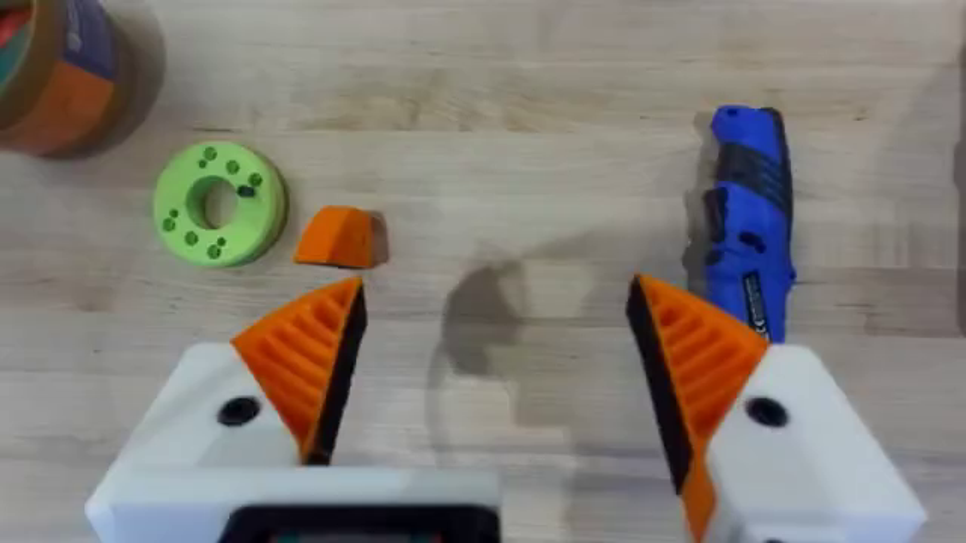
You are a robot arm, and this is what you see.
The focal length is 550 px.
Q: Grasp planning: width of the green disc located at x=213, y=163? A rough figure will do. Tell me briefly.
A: About 9 centimetres across.
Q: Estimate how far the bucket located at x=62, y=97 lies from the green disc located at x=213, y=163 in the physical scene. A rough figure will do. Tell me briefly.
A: Straight line: 9 centimetres.
